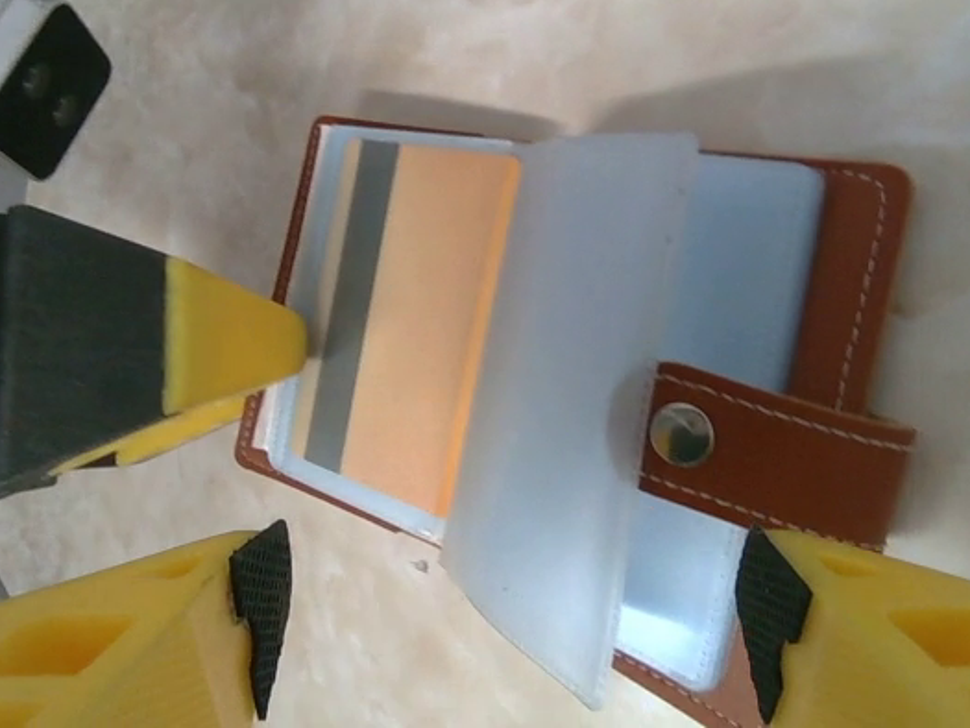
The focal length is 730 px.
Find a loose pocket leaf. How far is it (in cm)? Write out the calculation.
Pixel: (571, 451)
Edges: (519, 648), (617, 136)
Span in the image = sqrt((617 - 519)^2 + (648 - 136)^2) = 521 px
True span ≈ 9.2 cm
Distance = focal length * true span / span in the image = 730 * 9.2 / 521 = 12.9 cm
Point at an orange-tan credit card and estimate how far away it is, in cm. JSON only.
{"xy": [424, 329], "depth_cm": 17.4}
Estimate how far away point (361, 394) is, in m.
0.183
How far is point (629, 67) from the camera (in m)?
0.163
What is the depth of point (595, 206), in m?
0.129
